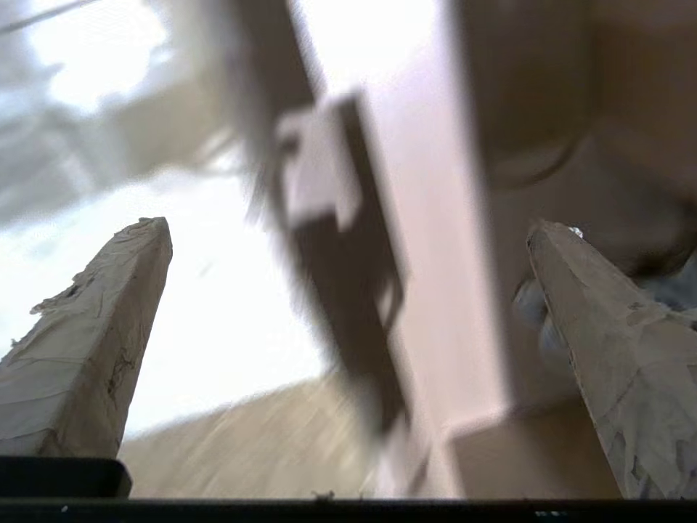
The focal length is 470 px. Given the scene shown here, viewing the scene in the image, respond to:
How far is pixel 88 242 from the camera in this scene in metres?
0.482

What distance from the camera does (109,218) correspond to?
0.470 metres

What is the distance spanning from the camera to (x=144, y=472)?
0.620 meters

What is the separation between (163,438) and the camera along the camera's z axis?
63.6 centimetres
